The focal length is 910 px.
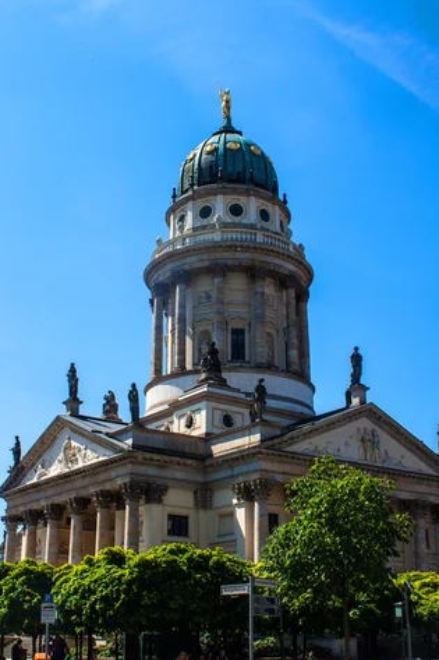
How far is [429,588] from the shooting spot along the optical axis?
4601cm

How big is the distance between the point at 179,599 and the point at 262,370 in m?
36.8

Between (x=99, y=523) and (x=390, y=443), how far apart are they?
806 inches

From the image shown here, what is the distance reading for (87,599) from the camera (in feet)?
114

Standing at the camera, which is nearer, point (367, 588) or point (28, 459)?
point (367, 588)

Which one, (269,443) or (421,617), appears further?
(269,443)

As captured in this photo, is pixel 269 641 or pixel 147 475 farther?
pixel 147 475

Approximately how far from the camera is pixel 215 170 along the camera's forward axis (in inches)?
3063

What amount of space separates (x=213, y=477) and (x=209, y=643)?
2025 centimetres

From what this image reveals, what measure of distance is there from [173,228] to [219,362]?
1758 cm

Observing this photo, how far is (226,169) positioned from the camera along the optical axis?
77.6 m

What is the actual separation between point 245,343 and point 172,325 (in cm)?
640

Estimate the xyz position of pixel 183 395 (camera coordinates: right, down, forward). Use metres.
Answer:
(-2.55, 4.61, 63.66)

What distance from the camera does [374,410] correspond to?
61.2 metres

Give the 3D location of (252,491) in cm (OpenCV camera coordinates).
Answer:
(202, 977, 5463)

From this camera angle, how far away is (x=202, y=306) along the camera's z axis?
71822mm

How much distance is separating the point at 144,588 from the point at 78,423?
1218 inches

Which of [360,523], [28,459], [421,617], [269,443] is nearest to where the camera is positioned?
[360,523]

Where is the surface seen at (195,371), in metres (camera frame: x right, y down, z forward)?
(-1.78, 3.14, 68.03)

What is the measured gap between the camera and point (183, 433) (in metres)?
62.9

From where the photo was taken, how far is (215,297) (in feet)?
232

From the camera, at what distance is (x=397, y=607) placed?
93.8ft

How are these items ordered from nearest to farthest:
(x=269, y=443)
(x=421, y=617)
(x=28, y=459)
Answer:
(x=421, y=617) → (x=269, y=443) → (x=28, y=459)
